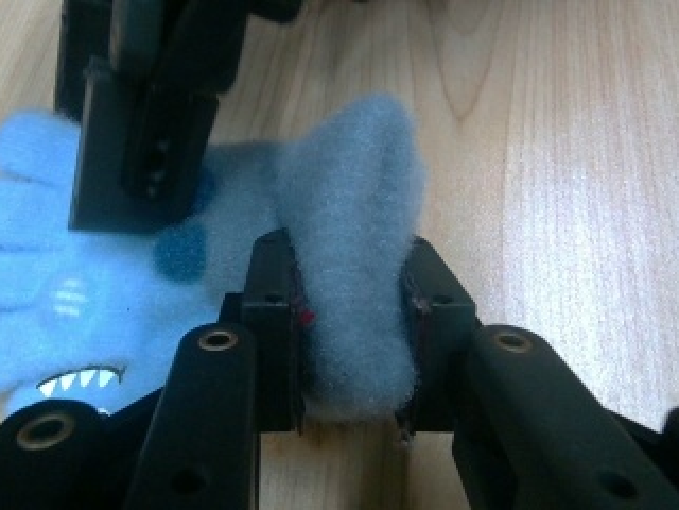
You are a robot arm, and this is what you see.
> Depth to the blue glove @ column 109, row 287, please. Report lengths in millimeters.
It's about 93 millimeters away.
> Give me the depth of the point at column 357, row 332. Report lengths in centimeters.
Roughly 7.8 centimeters.
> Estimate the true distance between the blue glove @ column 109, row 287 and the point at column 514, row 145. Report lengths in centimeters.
Just about 10.6 centimeters.
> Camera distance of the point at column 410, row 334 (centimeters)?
The camera is 8.0 centimeters from the point at column 410, row 334.
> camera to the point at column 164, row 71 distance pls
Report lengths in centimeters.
Close to 7.1 centimeters.
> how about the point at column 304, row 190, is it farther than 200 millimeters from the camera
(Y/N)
N
